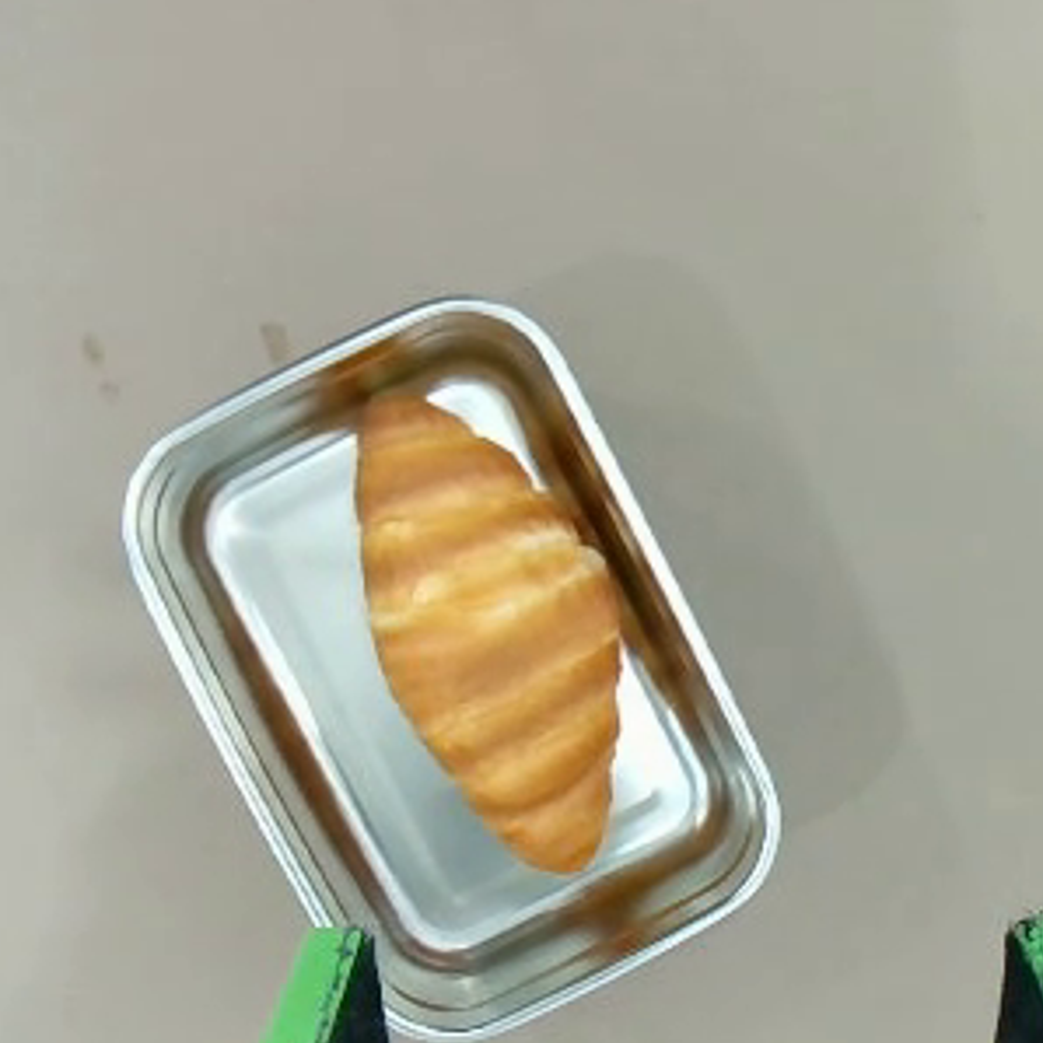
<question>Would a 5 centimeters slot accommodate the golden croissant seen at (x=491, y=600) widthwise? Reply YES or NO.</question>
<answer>NO</answer>
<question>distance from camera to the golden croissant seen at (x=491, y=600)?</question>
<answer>33.8 centimeters</answer>
